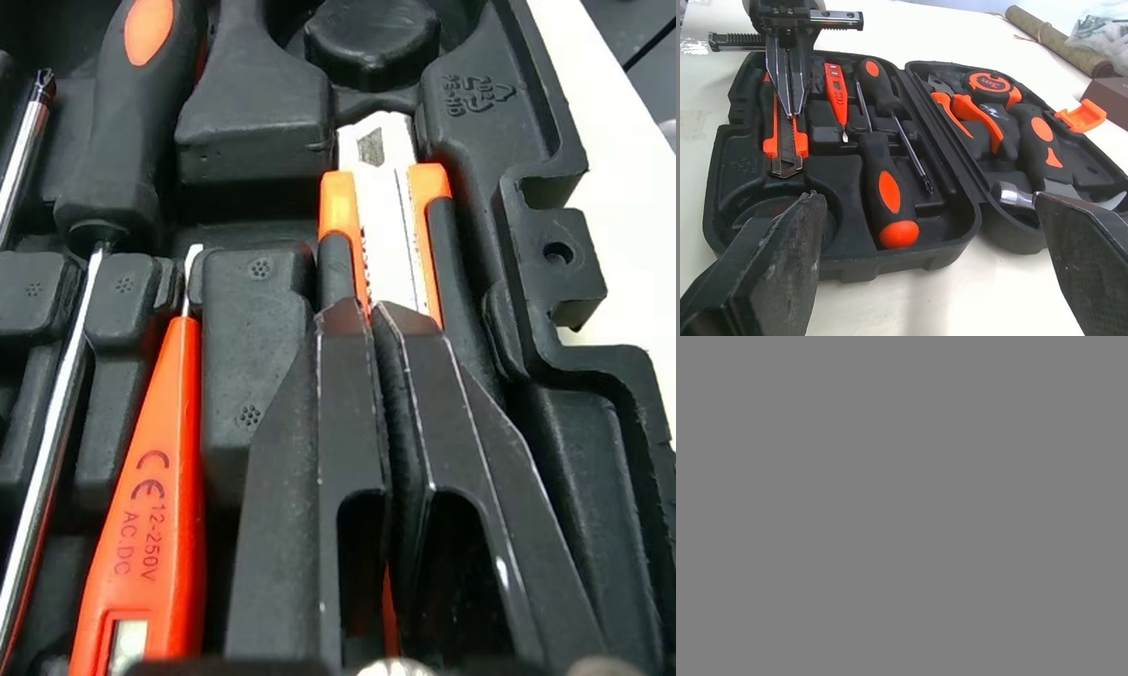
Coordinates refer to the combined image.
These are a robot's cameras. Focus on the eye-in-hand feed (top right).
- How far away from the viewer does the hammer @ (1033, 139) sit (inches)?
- 10.1 in
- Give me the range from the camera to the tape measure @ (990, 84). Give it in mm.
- 338 mm
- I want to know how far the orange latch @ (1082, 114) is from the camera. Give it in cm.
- 30.4 cm
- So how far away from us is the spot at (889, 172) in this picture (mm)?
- 197 mm
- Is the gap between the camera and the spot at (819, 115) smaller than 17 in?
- Yes
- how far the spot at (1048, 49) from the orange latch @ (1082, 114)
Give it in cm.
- 43.4 cm
